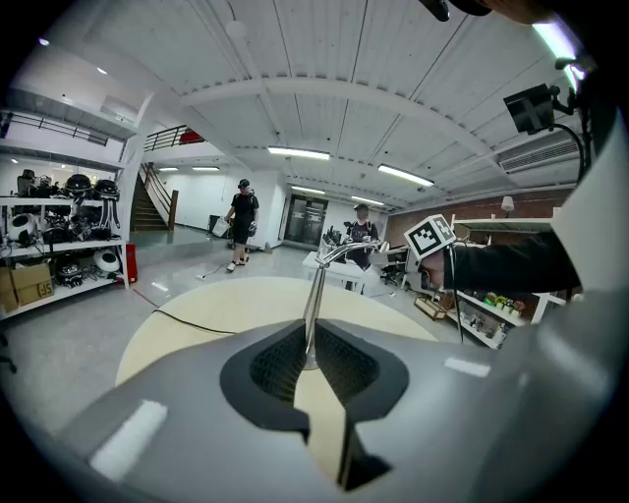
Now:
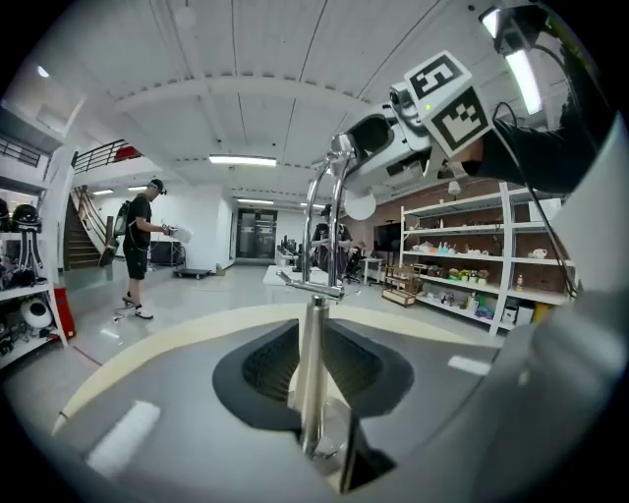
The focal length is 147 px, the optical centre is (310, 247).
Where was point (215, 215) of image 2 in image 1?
[270, 198]
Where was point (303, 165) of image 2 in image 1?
[356, 160]
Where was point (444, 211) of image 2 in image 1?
[495, 228]
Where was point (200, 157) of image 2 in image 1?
[259, 146]
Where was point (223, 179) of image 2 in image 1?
[280, 167]
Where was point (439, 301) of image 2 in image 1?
[468, 322]
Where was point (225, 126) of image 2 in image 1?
[283, 120]
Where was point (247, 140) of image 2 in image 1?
[303, 134]
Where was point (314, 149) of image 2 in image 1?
[367, 146]
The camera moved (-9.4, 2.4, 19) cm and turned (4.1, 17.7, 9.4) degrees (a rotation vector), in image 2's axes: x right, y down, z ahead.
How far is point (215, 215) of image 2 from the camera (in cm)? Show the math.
Same point in image 1: (270, 198)
Lens distortion: too large to triangulate
Depth: about 399.8 cm
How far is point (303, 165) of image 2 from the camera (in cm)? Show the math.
Same point in image 1: (356, 160)
Lens distortion: too large to triangulate
Depth: about 329.3 cm
